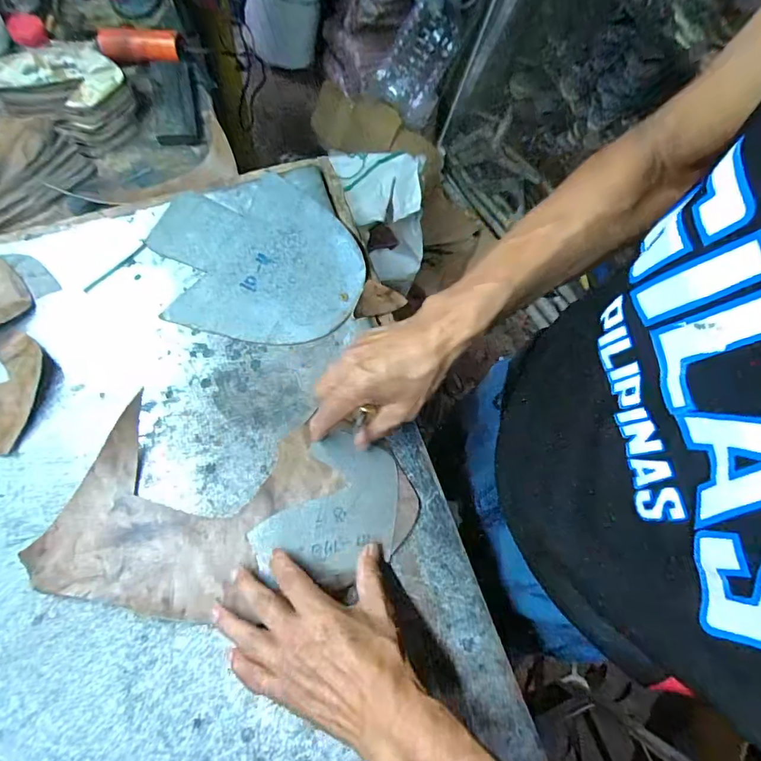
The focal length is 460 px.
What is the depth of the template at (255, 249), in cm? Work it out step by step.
Endpoints: (148, 248), (360, 248)
True size ≈ 23.4 cm
Apparent size = 360 − 148 = 212 px
Distance = focal length × true size ÷ apparent size = 460 × 23.4 ÷ 212 = 50.8 cm
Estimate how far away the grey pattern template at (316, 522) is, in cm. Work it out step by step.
Endpoints: (336, 429), (336, 589)
True size ≈ 14.3 cm
Apparent size = 589 − 429 = 160 px
Distance = focal length × true size ÷ apparent size = 460 × 14.3 ÷ 160 = 41.1 cm
